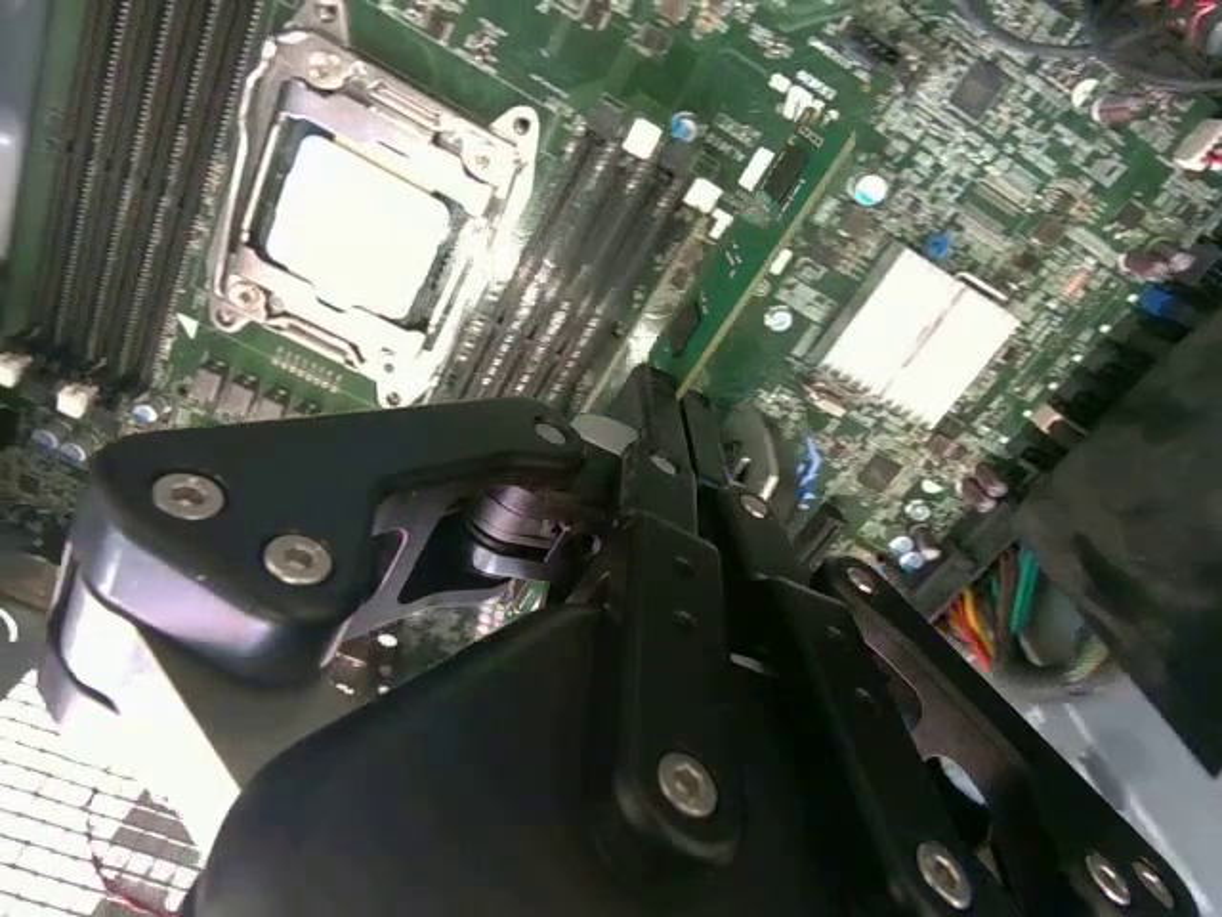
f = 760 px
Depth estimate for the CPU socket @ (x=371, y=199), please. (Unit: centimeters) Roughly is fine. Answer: 21 centimeters.
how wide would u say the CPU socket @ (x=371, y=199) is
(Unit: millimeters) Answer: 77 millimeters.
